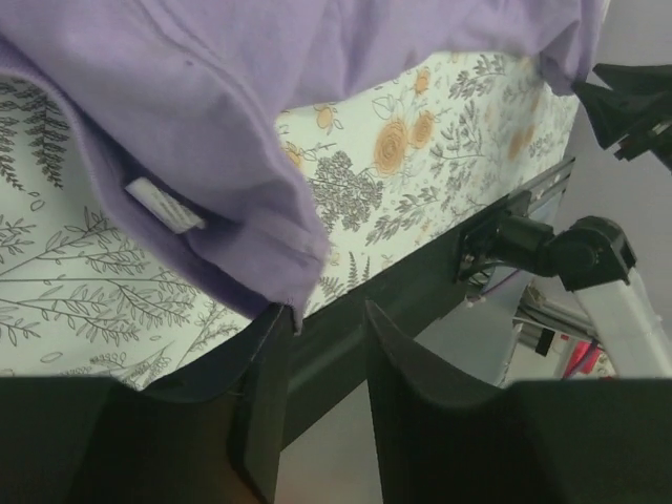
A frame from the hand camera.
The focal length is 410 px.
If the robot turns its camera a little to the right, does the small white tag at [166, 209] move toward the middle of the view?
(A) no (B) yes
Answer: (A)
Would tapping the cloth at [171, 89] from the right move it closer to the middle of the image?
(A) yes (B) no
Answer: (B)
